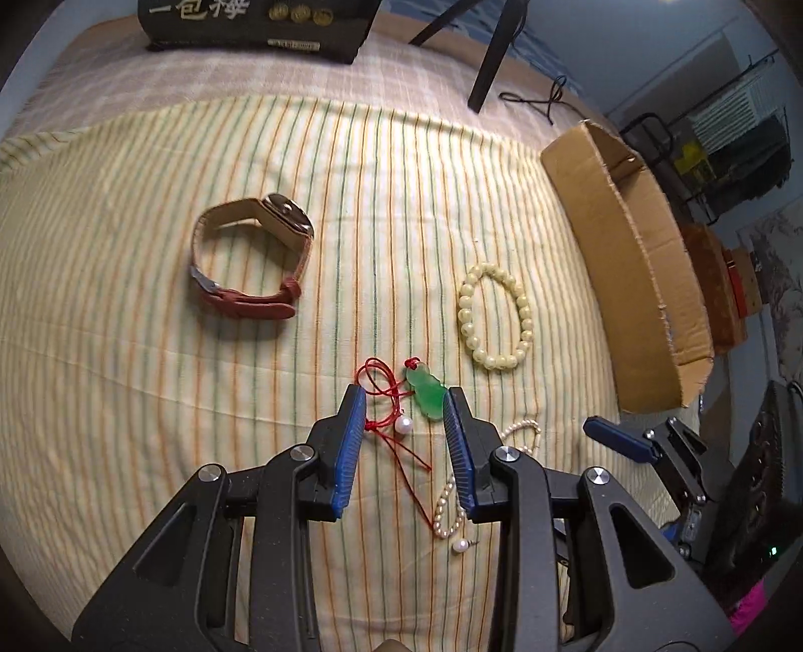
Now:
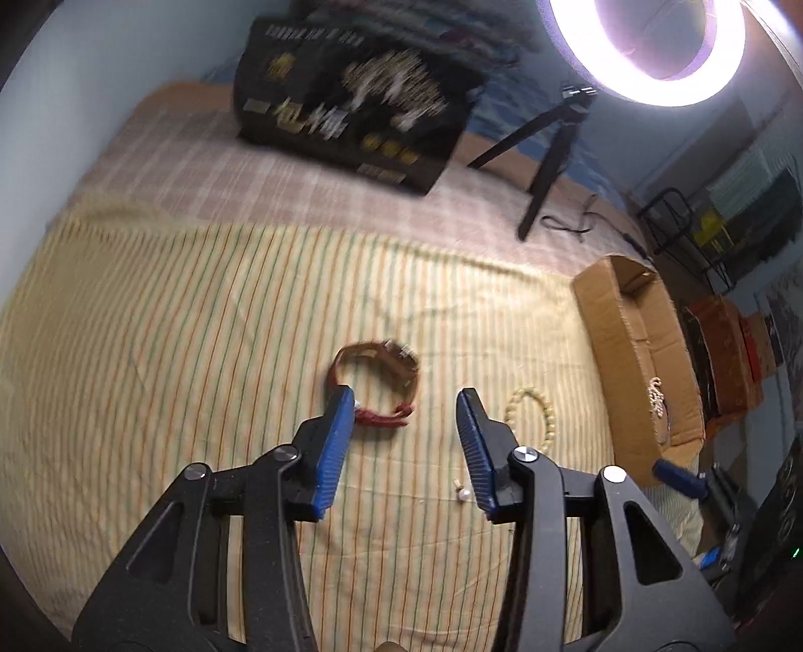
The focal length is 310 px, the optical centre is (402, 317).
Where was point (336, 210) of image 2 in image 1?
[235, 83]
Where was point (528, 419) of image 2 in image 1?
[491, 309]
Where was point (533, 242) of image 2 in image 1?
[489, 114]
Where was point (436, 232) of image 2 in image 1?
[359, 93]
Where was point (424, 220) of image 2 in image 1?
[345, 83]
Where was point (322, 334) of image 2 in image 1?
[192, 206]
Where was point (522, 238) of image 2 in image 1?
[476, 110]
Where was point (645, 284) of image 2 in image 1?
[630, 174]
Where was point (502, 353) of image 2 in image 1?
[448, 221]
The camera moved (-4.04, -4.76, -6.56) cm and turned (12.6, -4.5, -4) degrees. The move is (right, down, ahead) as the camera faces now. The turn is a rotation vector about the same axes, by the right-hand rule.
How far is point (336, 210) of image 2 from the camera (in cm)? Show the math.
Match in image 1: (235, 83)
Lens distortion: too large to triangulate
Depth by eye ≈ 26.5 cm
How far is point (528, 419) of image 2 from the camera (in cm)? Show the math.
Match in image 1: (491, 309)
Lens distortion: too large to triangulate
Depth by eye ≈ 23.7 cm
